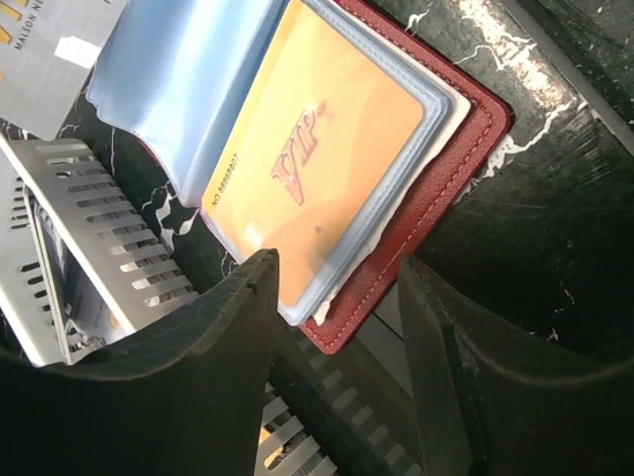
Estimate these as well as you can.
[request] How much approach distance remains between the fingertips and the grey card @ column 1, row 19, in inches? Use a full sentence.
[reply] The forward distance from the fingertips along the tool axis to the grey card @ column 1, row 19 is 2.4 inches.
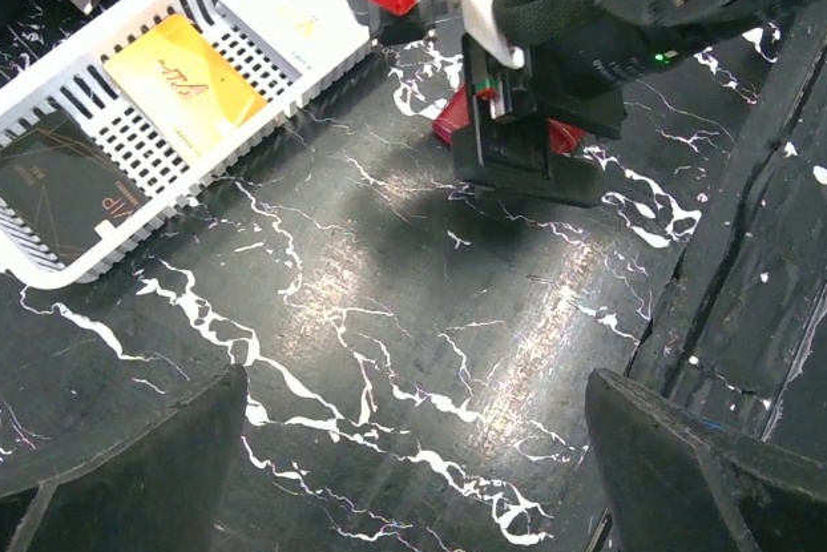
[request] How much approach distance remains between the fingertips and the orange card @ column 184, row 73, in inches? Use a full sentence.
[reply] The forward distance from the fingertips along the tool axis to the orange card @ column 184, row 73 is 9.5 inches.
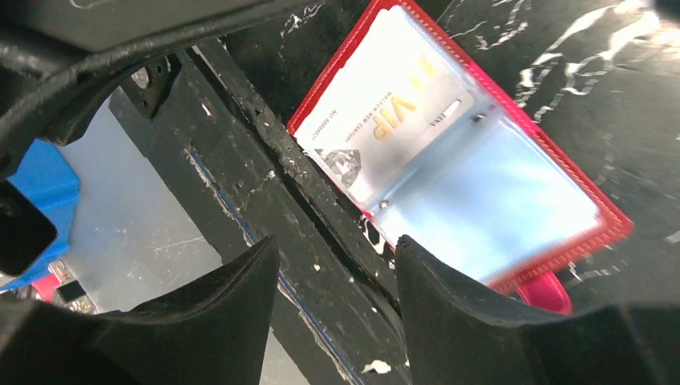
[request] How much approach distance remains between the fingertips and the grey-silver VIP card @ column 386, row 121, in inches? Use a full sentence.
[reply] The forward distance from the fingertips along the tool axis to the grey-silver VIP card @ column 386, row 121 is 2.6 inches.
